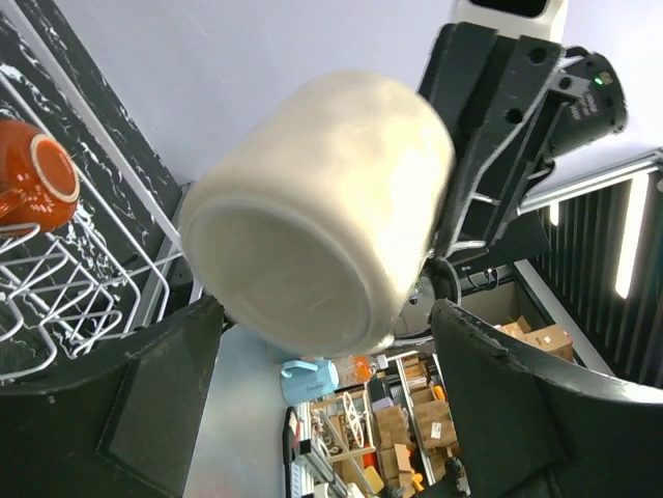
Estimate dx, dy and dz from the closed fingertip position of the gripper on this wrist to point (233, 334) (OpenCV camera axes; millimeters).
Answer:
(-175, 126, 569)

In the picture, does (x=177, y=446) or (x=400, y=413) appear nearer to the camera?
(x=177, y=446)

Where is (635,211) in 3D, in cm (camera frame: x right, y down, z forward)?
(225.9, -31.1, 298.2)

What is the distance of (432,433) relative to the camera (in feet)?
11.367

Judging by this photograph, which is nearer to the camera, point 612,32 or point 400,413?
point 612,32

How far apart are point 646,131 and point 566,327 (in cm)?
370.3

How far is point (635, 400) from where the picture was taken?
5.7 cm

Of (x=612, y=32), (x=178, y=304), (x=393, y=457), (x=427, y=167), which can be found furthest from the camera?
(x=393, y=457)

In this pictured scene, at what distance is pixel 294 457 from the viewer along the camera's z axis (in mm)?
763

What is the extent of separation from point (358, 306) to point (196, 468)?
1.548 feet

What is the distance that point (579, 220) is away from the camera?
3.641 metres

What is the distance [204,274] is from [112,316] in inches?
14.30

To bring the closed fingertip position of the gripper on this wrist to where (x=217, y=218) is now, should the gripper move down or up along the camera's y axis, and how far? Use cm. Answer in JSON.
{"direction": "up", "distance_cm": 2.9}

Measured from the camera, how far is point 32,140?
0.903ft

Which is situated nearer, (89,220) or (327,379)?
(89,220)

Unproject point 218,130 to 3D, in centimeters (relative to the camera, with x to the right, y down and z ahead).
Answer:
(-20.8, -22.2, 72.8)

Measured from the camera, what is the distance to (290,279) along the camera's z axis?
13.1 centimetres

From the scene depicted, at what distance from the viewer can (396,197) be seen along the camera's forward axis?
0.422 ft

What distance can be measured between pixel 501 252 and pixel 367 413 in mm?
2880

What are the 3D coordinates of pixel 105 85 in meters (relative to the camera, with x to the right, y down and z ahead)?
(-0.327, -0.240, 0.574)

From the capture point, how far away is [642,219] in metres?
2.938

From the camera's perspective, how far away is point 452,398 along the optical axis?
127 millimetres

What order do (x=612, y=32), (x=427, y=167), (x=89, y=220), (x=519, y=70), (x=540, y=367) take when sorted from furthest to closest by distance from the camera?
(x=612, y=32), (x=89, y=220), (x=519, y=70), (x=427, y=167), (x=540, y=367)

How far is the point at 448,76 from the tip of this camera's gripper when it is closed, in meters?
0.122

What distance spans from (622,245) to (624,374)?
4.109 ft

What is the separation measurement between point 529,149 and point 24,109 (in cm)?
47.3

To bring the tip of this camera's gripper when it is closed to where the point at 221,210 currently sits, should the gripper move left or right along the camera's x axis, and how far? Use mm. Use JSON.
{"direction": "left", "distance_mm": 31}
